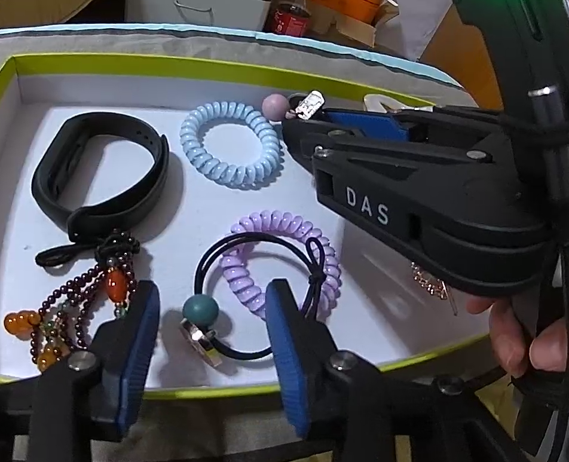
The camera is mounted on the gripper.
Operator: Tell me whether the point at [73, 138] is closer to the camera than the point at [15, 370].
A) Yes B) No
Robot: B
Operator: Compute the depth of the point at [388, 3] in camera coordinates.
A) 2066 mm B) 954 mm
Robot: B
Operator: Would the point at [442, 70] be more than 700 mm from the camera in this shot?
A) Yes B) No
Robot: A
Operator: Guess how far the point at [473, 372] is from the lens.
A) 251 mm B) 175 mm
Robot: B
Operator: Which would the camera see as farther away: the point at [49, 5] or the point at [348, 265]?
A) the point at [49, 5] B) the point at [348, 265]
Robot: A
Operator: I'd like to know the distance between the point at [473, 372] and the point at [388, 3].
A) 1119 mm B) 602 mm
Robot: A
